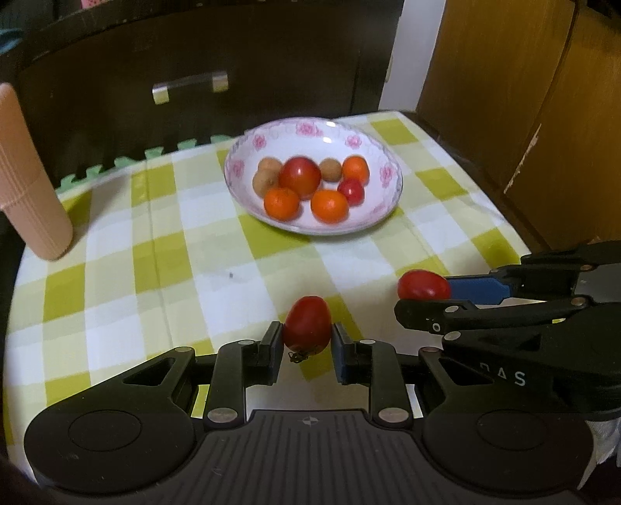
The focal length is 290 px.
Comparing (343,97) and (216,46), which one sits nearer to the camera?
(216,46)

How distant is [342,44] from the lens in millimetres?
301

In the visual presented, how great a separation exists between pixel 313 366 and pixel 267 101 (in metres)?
0.327

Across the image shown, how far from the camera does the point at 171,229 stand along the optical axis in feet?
0.865

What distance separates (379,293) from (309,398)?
0.109 m

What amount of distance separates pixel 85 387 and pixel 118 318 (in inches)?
2.67

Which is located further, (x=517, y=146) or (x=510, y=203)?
(x=510, y=203)

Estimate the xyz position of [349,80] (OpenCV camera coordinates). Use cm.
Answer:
(5.5, -25.9, 35.2)

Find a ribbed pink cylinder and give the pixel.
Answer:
[27, 183]

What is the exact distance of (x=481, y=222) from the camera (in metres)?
0.310

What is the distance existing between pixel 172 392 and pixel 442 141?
99.6cm

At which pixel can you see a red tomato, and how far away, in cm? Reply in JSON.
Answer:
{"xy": [307, 328], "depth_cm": 14.6}

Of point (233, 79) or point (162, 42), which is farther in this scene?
point (233, 79)

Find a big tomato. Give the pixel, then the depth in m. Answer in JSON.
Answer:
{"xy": [300, 176], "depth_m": 0.264}

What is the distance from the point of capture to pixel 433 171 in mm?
353

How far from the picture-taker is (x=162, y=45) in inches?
8.90

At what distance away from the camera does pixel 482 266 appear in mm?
274

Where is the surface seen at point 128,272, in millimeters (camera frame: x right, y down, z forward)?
(-168, 9, 231)

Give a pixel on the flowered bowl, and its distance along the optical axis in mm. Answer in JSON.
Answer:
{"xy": [382, 210], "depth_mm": 263}

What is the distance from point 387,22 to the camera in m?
0.282

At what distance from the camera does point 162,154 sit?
329 millimetres
